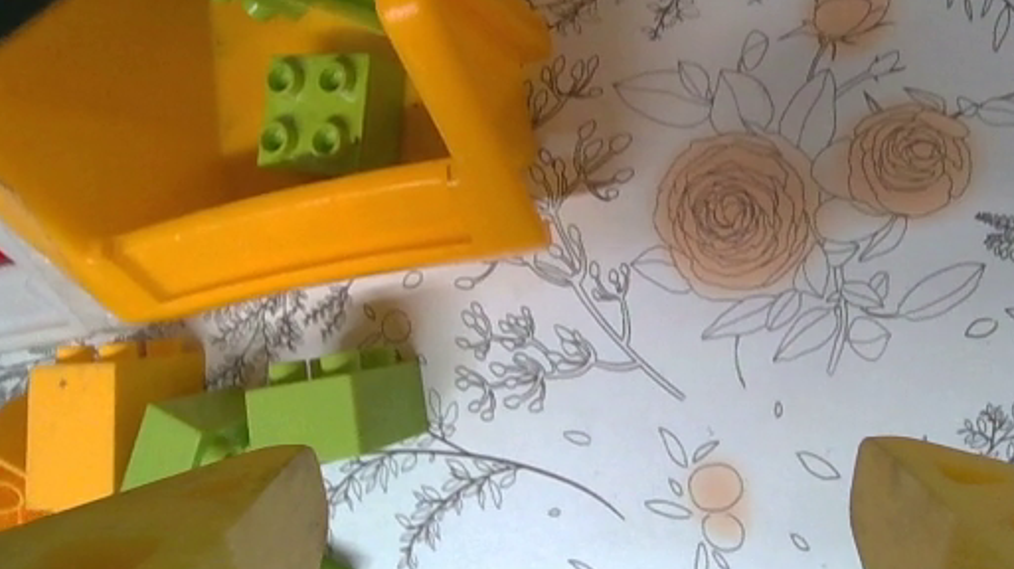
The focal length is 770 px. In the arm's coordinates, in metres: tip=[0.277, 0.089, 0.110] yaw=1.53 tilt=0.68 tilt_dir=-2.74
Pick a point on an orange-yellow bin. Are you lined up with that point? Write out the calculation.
Orange-yellow bin: at (109, 123)
Going straight down, the gripper lands at: (719, 392)
Error right in the image ~ -0.145 m
Error up in the image ~ 0.069 m
Image right, in the arm's axes = (cos(yaw), sin(yaw)) = (cos(1.53), sin(1.53)) = (0.041, 0.999)
Image up, in the arm's axes = (-sin(yaw), cos(yaw)) = (-0.999, 0.041)
Move = error right * image right + error up * image up = -0.145 * (0.041, 0.999) + 0.069 * (-0.999, 0.041) = (-0.075, -0.142) m
Target = tip + move = (0.277, 0.089) + (-0.075, -0.142) = (0.202, -0.053) m
Distance to move = sqrt((-0.075)**2 + (-0.142)**2) = 0.161 m
Lined up (within 0.02 m)? 0.161 >= 0.02, so no
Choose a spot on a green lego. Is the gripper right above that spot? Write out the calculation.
Green lego: at (333, 105)
Going straight down, the gripper lands at: (719, 392)
Error right in the image ~ -0.092 m
Error up in the image ~ 0.073 m
Image right, in the arm's axes = (cos(yaw), sin(yaw)) = (cos(1.53), sin(1.53)) = (0.041, 0.999)
Image up, in the arm's axes = (-sin(yaw), cos(yaw)) = (-0.999, 0.041)
Move = error right * image right + error up * image up = -0.092 * (0.041, 0.999) + 0.073 * (-0.999, 0.041) = (-0.077, -0.089) m
Target = tip + move = (0.277, 0.089) + (-0.077, -0.089) = (0.200, 0.000) m
Distance to move = sqrt((-0.077)**2 + (-0.089)**2) = 0.118 m
Lined up (within 0.02 m)? 0.118 >= 0.02, so no
